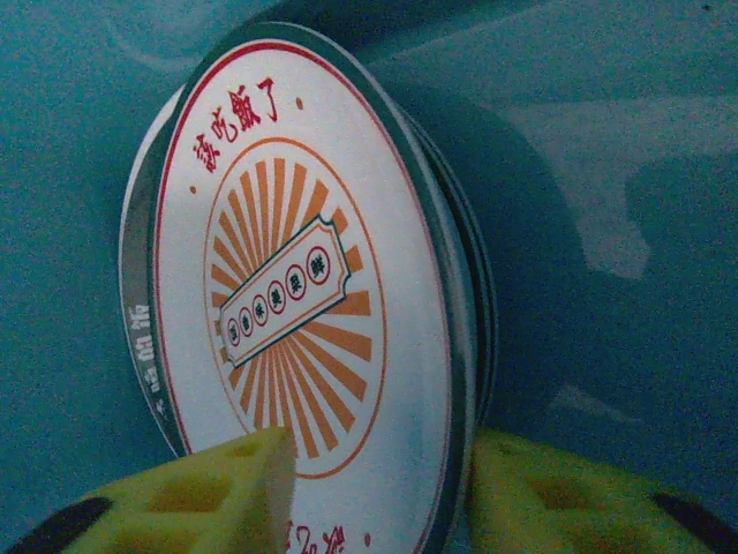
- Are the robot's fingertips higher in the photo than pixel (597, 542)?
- Yes
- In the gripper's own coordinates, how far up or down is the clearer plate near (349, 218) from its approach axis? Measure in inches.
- 1.7 inches up
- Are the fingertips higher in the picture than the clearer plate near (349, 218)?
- No
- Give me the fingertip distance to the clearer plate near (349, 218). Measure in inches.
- Around 1.9 inches
